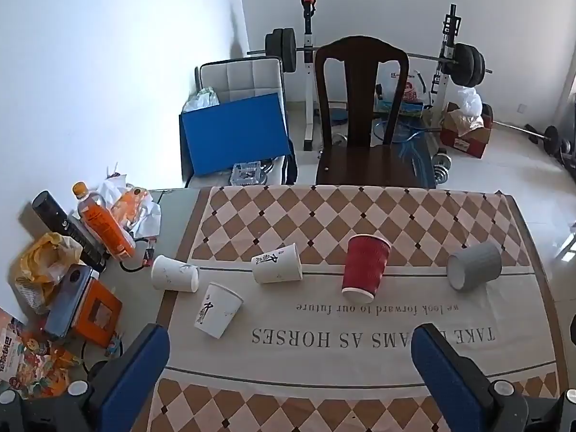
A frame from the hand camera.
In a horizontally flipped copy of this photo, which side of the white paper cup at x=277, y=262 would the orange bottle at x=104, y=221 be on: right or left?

Right

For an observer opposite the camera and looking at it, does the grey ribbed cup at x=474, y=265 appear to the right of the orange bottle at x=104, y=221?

No

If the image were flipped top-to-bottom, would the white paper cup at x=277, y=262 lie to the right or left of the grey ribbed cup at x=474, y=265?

Left

